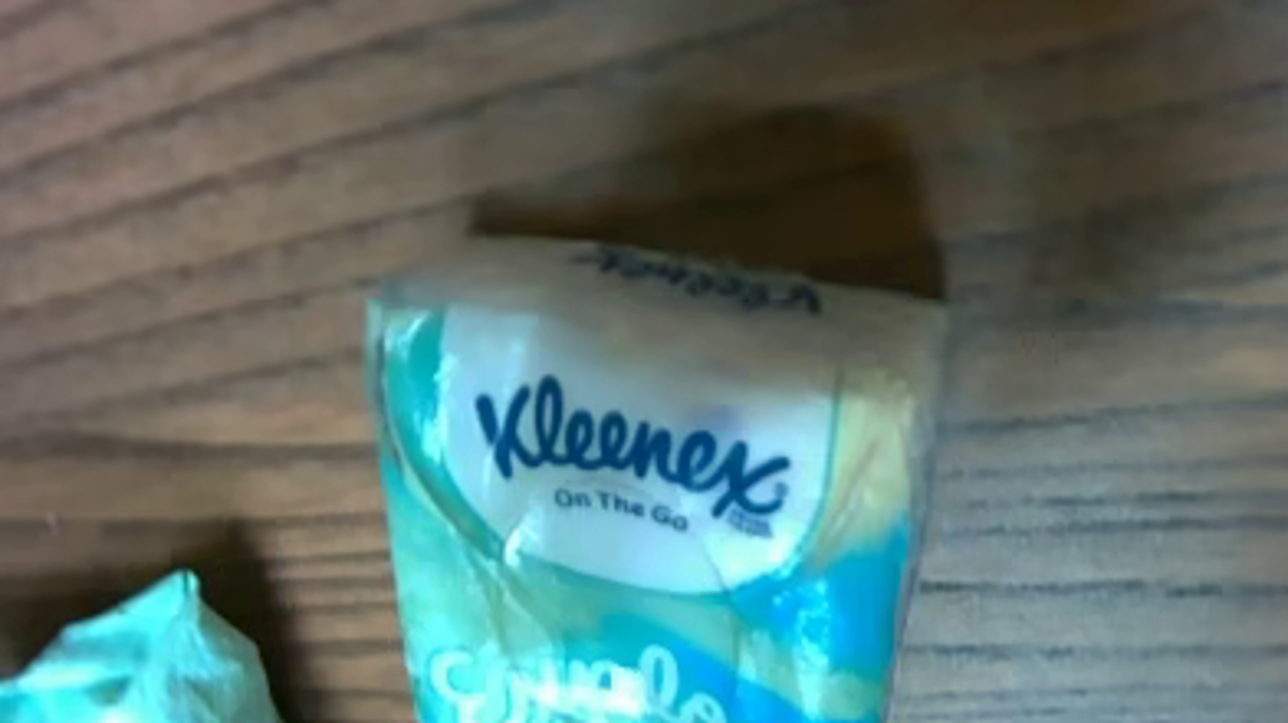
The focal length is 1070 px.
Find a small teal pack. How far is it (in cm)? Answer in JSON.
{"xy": [658, 409], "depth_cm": 9.3}
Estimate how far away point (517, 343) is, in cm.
9.6
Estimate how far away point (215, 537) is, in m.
0.144
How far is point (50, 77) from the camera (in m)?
0.115
